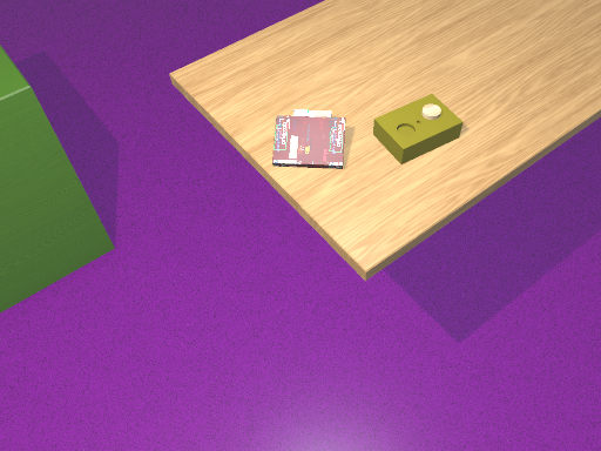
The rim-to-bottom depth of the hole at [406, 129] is 7 millimetres.
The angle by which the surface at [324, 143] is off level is 22°.
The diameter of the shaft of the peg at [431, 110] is 33 millimetres.
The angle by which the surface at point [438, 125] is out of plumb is 86°.
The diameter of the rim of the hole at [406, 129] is 33 millimetres.
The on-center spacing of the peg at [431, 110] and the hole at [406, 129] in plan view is 63 millimetres.
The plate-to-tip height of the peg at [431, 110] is 8 millimetres.
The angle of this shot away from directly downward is 37°.
